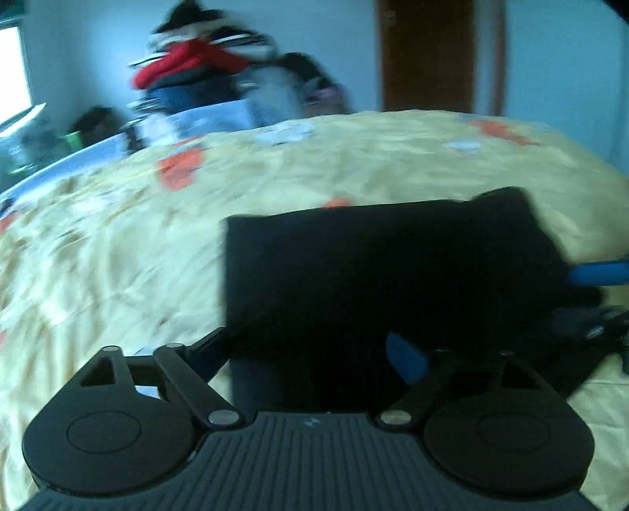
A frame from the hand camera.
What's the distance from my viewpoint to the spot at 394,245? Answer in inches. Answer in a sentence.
The distance from the camera to the spot at 394,245 is 7.8 inches.
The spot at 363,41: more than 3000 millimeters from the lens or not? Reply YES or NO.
NO
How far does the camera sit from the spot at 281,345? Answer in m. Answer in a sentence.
From where the picture was taken, the spot at 281,345 is about 0.163 meters away.
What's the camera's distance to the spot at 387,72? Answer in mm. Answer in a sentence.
The range from the camera to the spot at 387,72 is 1908 millimeters.
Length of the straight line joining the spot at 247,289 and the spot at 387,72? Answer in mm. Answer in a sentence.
Between the spot at 247,289 and the spot at 387,72, the distance is 2405 millimeters.
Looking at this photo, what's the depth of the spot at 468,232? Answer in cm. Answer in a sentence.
From the lens, the spot at 468,232 is about 19.8 centimeters away.
